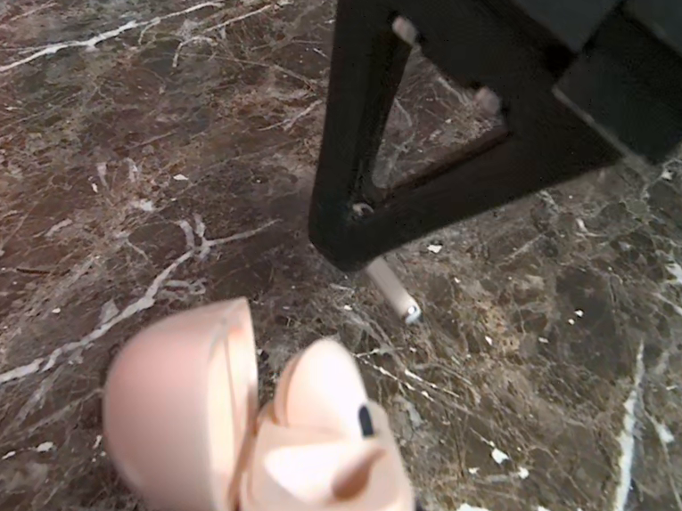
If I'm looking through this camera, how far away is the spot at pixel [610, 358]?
Maybe 29.8 cm.

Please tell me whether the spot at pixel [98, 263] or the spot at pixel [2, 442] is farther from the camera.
The spot at pixel [98, 263] is deeper.

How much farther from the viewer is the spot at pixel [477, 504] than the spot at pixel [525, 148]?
By about 12.3 cm.

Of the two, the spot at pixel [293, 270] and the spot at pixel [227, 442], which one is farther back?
The spot at pixel [293, 270] is more distant.

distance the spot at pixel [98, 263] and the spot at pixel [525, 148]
I get 25.1 cm.

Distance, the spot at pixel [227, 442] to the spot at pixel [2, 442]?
Roughly 20.9 cm.

